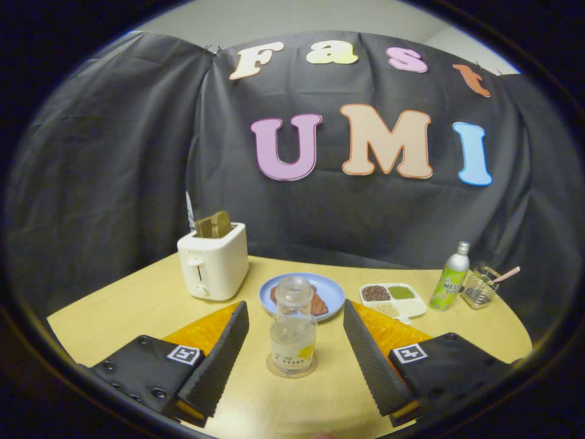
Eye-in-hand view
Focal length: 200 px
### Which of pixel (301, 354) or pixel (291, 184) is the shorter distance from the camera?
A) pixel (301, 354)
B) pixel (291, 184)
A

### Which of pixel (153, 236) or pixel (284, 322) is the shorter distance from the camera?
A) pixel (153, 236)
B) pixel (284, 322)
B

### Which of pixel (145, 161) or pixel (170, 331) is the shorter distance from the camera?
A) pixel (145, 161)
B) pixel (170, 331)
B

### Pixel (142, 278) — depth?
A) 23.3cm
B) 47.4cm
B

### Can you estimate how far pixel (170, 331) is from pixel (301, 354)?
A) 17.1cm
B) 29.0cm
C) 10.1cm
B

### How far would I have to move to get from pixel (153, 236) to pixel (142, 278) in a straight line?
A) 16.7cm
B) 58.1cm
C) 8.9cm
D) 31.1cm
D

